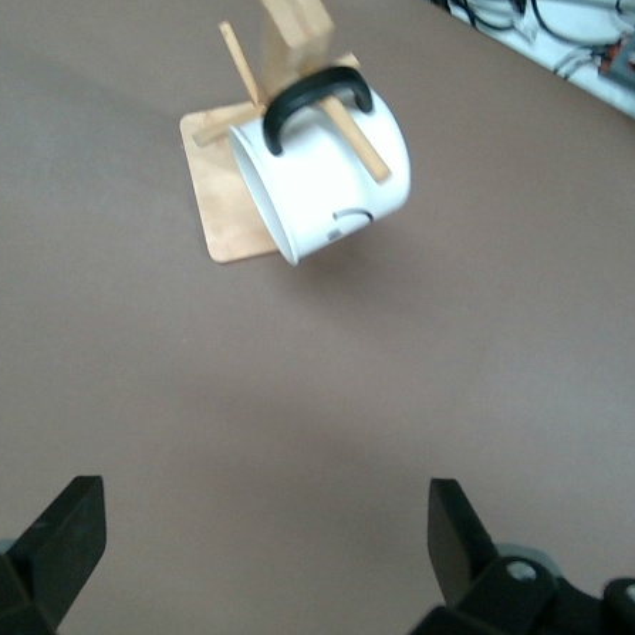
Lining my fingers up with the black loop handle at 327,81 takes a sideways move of 2.3 centimeters right.
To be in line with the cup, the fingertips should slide 1.8 centimeters right.
